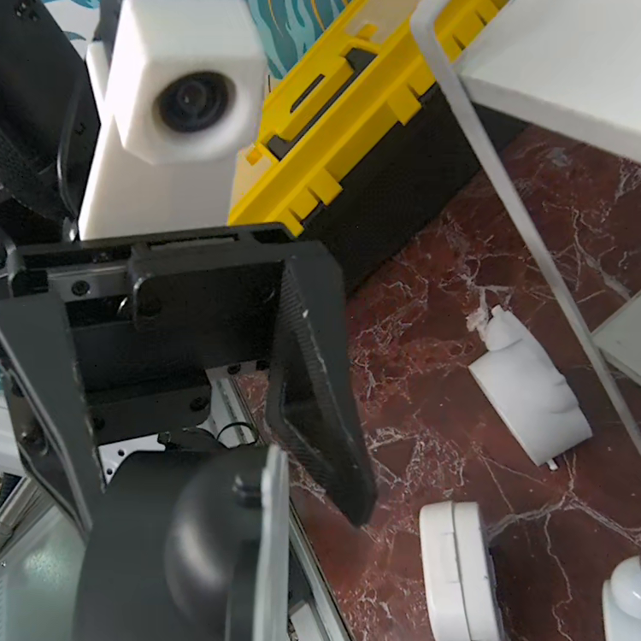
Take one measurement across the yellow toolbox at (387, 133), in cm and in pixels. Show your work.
True size ~ 21.8 cm
Edge pixels: (303, 58), (455, 193)
Size in pixels = sqrt((455 - 303)**2 + (193 - 58)**2) = 203 px
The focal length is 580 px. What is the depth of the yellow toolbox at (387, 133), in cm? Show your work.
Distance = focal length * true size / size in pixels = 580 * 21.8 / 203 = 62.3 cm
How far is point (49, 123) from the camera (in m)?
0.22
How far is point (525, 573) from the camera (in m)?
0.42
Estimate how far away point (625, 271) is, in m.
0.48
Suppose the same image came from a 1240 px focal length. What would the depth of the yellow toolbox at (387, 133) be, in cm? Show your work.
Distance = focal length * true size / size in pixels = 1240 * 21.8 / 203 = 133.2 cm
